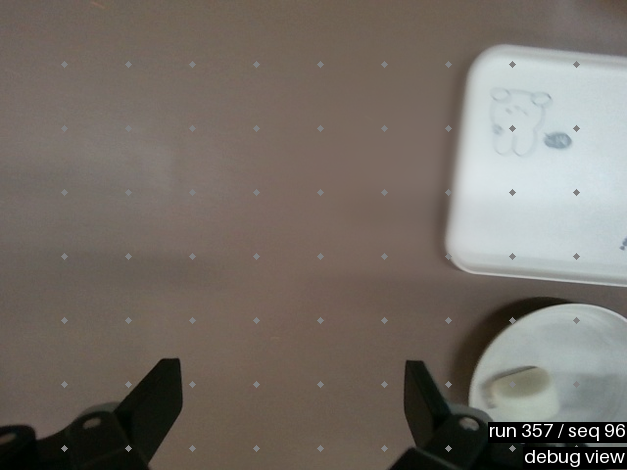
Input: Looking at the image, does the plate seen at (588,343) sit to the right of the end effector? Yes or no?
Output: Yes
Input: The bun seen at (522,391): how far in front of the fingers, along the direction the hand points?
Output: 0.24 m
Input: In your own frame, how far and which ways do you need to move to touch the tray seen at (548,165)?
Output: 0.24 m right, 0.12 m up and 0.22 m forward
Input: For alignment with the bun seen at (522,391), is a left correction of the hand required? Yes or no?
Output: No
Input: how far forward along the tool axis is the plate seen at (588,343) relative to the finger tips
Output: 0.23 m
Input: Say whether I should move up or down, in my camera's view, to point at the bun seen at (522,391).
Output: Down
